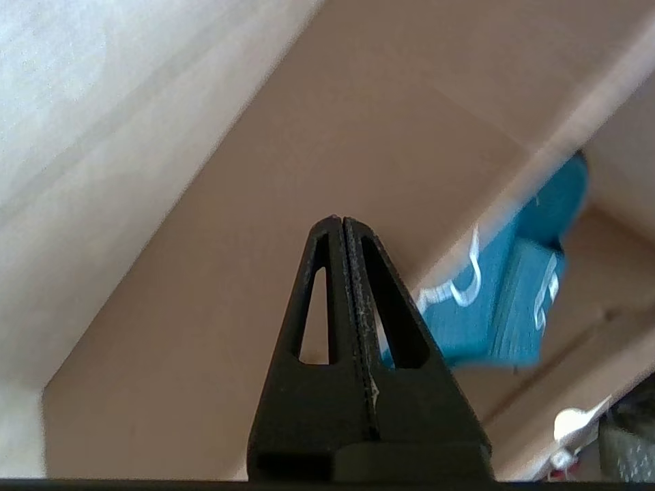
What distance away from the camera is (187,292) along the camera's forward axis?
0.19 m

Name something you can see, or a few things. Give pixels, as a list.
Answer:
- shoes (501, 299)

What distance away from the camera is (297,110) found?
0.19 m

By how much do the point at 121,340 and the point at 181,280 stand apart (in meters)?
0.05

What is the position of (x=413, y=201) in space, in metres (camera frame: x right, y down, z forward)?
(0.026, -0.013, 0.138)

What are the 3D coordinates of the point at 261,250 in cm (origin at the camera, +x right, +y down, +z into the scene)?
(-2.7, 0.2, 17.6)

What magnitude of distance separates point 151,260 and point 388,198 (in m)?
0.13

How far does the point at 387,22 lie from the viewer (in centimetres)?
17.6

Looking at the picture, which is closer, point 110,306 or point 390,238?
point 390,238

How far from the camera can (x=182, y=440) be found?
166mm

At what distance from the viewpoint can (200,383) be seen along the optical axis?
0.558ft

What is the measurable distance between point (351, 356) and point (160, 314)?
143 millimetres

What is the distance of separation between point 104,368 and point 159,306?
0.05m

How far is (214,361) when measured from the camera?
0.17 m

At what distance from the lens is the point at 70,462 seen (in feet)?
0.66

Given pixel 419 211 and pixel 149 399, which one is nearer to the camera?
pixel 419 211

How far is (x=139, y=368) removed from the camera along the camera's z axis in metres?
0.20
